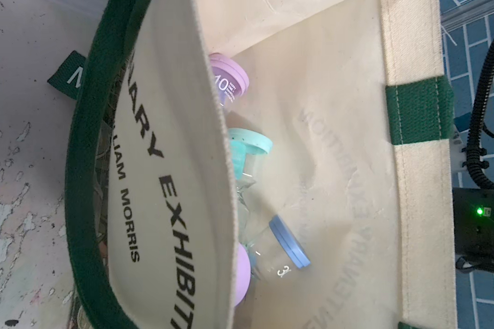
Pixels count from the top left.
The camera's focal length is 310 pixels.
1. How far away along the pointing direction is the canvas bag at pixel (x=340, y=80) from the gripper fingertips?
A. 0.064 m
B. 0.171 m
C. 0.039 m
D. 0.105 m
B
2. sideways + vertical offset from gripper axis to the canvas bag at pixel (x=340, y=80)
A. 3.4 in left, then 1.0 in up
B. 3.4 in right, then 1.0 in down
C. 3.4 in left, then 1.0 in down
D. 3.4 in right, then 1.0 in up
D
